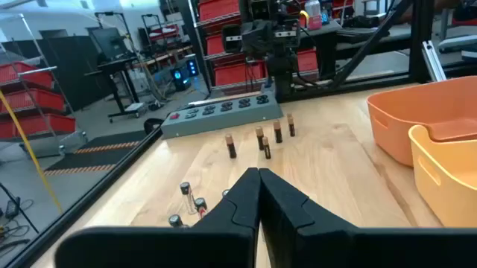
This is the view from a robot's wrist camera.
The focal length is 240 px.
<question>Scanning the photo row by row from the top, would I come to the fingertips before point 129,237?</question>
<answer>Yes.</answer>
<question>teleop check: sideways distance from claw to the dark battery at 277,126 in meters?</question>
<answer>0.066 meters right.</answer>
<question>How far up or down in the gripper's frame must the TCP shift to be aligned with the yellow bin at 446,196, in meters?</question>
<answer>0.083 meters down.</answer>
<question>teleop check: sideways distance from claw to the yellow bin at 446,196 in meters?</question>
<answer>0.195 meters right.</answer>
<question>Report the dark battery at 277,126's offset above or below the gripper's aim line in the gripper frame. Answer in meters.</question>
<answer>0.098 meters down.</answer>
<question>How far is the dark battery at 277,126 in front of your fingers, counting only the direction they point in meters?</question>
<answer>About 0.385 meters.</answer>
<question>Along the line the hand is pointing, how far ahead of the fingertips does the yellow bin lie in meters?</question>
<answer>About 0.108 meters.</answer>
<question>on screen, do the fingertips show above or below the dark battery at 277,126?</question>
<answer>Below.</answer>
